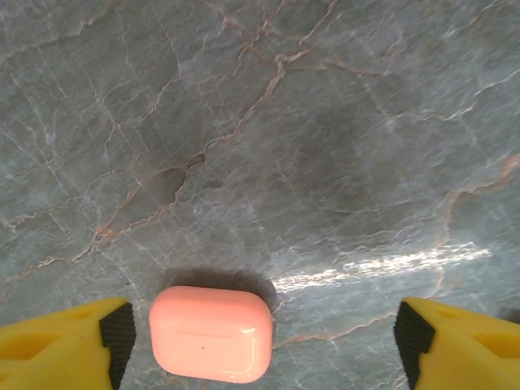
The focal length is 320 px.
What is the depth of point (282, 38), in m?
0.135
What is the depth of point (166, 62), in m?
0.145
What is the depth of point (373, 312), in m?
0.150
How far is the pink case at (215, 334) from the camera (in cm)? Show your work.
True size ~ 5.9 cm
Edge pixels: (150, 329), (272, 339)
Size in pixels = sqrt((272 - 150)**2 + (339 - 329)**2) = 122 px
Distance = focal length * true size / size in pixels = 320 * 5.9 / 122 = 15.5 cm
